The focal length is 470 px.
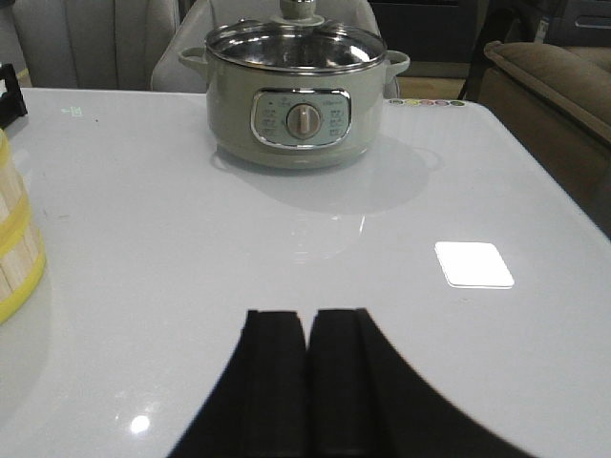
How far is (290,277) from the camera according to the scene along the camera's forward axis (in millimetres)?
450

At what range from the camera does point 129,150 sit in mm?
657

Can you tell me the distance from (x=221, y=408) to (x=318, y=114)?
0.497m

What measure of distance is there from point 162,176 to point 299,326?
1.746 ft

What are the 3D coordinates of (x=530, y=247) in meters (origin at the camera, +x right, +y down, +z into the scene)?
(0.246, 0.032, 0.512)

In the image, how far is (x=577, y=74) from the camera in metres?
1.256

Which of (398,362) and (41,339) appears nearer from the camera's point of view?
(398,362)

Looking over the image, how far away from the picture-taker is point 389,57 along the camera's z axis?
66.5 centimetres

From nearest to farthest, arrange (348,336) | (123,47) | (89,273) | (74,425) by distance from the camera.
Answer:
(348,336), (74,425), (89,273), (123,47)

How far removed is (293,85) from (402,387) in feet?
1.606

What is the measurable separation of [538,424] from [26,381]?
1.222ft

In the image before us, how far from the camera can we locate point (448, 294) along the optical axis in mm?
440

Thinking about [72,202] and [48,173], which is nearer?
[72,202]

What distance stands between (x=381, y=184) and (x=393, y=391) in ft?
1.768

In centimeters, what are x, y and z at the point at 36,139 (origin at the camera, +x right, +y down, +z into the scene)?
(-37.6, -11.1, 67.2)

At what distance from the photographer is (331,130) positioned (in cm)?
56.8

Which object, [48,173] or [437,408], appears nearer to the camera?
[437,408]

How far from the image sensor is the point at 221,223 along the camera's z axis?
0.522 metres

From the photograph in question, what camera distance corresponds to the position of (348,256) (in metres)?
0.479

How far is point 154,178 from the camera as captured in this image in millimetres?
597

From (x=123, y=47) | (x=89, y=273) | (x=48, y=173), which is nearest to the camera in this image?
(x=89, y=273)

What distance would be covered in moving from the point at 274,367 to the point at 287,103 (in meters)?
0.479

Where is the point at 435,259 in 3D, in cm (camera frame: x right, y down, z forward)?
(13.7, 4.2, 48.3)
